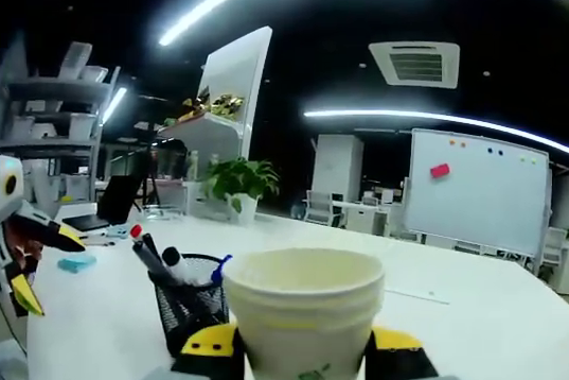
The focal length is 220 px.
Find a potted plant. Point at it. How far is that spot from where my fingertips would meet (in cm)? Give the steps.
Where the fingertips would meet: at (325, 311), depth ~ 12.8 cm
Potted plant: at (237, 182), depth ~ 90.7 cm
Ahead = object depth - fingertip depth = 90.7 - 12.8 = 77.9 cm
Right of the fingertips ~ -30.5 cm
Down from the fingertips ~ -21.6 cm
Distance = sqrt(ahead**2 + right**2 + down**2) = sqrt(77.9**2 + (-30.5)**2 + (-21.6)**2) = 86.4 cm
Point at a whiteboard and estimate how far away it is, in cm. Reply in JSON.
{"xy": [486, 203], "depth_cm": 90.2}
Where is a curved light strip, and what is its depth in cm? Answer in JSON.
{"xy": [442, 118], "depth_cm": 305.3}
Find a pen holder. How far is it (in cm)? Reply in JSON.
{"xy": [190, 309], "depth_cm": 16.8}
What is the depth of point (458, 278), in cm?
50.4
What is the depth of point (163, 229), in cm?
68.9
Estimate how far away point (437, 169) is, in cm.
105.3
